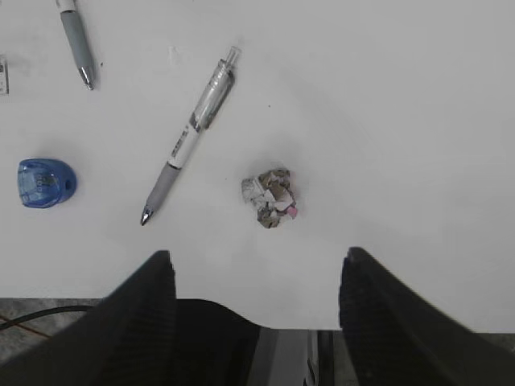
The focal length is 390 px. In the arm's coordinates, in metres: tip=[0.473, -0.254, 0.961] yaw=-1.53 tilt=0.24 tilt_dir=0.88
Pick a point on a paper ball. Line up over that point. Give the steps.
Paper ball: pixel (271, 197)
Where the gripper would land: (293, 151)
Gap right in the image: about -0.012 m
Gap up in the image: about -0.027 m
Image right, in the arm's axes = (cos(yaw), sin(yaw)) = (cos(-1.53), sin(-1.53)) = (0.041, -0.999)
Image up, in the arm's axes = (-sin(yaw), cos(yaw)) = (0.999, 0.041)
Move = gap right * image right + gap up * image up = -0.012 * (0.041, -0.999) + (-0.027) * (0.999, 0.041) = (-0.027, 0.011) m
New position = tip + move = (0.473, -0.254) + (-0.027, 0.011) = (0.446, -0.243) m
Distance to move = sqrt((-0.027)^2 + 0.011^2) = 0.029 m
Lined up before the move (within 0.02 m)? 0.029 >= 0.02, so no
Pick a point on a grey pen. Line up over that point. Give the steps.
Grey pen: pixel (189, 137)
Where the gripper would land: (293, 151)
Gap right in the image: about -0.076 m
Gap up in the image: about 0.009 m
Image right, in the arm's axes = (cos(yaw), sin(yaw)) = (cos(-1.53), sin(-1.53)) = (0.041, -0.999)
Image up, in the arm's axes = (-sin(yaw), cos(yaw)) = (0.999, 0.041)
Move = gap right * image right + gap up * image up = -0.076 * (0.041, -0.999) + 0.009 * (0.999, 0.041) = (0.006, 0.076) m
New position = tip + move = (0.473, -0.254) + (0.006, 0.076) = (0.479, -0.178) m
Distance to move = sqrt(0.006^2 + 0.076^2) = 0.076 m
Lined up before the move (within 0.02 m)? 0.076 >= 0.02, so no
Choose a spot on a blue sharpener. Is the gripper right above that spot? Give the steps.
Blue sharpener: pixel (45, 182)
Where the gripper would land: (293, 151)
Gap right in the image: about -0.186 m
Gap up in the image: about -0.026 m
Image right, in the arm's axes = (cos(yaw), sin(yaw)) = (cos(-1.53), sin(-1.53)) = (0.041, -0.999)
Image up, in the arm's axes = (-sin(yaw), cos(yaw)) = (0.999, 0.041)
Move = gap right * image right + gap up * image up = -0.186 * (0.041, -0.999) + (-0.026) * (0.999, 0.041) = (-0.034, 0.185) m
New position = tip + move = (0.473, -0.254) + (-0.034, 0.185) = (0.439, -0.069) m
Distance to move = sqrt((-0.034)^2 + 0.185^2) = 0.188 m
Lined up (within 0.02 m)? 0.188 >= 0.02, so no
